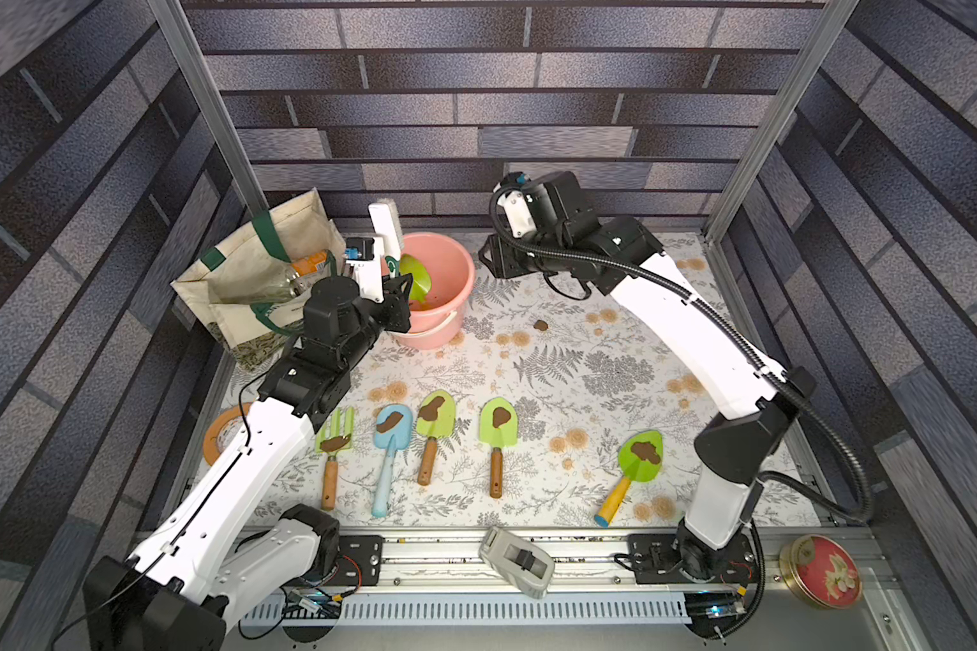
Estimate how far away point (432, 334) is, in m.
0.873
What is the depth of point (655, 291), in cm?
48.5
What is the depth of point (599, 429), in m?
0.899
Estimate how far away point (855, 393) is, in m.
0.811
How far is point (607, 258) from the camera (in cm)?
49.6
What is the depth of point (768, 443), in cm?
43.5
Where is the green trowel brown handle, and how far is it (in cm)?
(436, 416), 91.1 cm
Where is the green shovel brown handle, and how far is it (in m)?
(498, 419), 0.909 m
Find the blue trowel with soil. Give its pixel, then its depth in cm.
(393, 426), 89.4 cm
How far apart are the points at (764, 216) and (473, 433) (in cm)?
82.5
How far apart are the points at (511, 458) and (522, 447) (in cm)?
3.2
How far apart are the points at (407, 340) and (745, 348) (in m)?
0.675
